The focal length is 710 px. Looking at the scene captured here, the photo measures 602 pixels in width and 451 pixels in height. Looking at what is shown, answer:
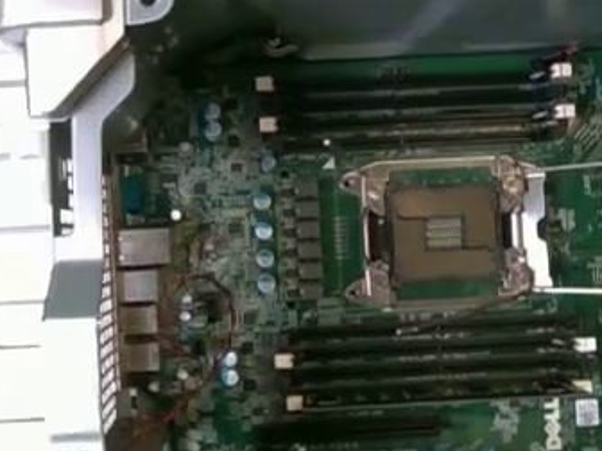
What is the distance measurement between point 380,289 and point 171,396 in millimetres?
119

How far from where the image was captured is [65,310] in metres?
0.205

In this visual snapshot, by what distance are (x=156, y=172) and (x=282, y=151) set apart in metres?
0.065

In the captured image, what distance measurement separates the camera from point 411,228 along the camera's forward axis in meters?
0.368

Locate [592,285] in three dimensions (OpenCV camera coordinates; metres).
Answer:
(0.149, 0.031, 0.380)

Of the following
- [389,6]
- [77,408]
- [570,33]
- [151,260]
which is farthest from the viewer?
[570,33]

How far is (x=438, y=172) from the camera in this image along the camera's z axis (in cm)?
37.1

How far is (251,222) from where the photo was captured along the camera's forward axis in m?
0.361

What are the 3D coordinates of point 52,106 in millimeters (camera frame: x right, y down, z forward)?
(-76, -37, 209)

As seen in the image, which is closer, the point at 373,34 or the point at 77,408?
the point at 77,408

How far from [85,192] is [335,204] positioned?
17.0 cm

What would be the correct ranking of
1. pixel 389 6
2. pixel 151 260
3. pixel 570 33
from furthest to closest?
pixel 570 33
pixel 151 260
pixel 389 6

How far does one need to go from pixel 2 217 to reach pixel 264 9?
7.66 inches

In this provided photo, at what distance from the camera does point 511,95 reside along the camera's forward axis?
37.1cm

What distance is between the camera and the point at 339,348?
14.09 inches

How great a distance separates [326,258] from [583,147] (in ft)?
0.478

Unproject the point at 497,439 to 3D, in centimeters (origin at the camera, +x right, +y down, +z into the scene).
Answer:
(9.9, 10.9, 37.4)

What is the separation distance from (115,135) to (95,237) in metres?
0.049

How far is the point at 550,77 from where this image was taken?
367 mm

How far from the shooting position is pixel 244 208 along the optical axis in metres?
0.360

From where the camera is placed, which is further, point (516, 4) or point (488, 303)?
point (488, 303)

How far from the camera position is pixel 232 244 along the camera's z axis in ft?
1.179

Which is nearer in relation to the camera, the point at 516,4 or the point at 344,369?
the point at 516,4
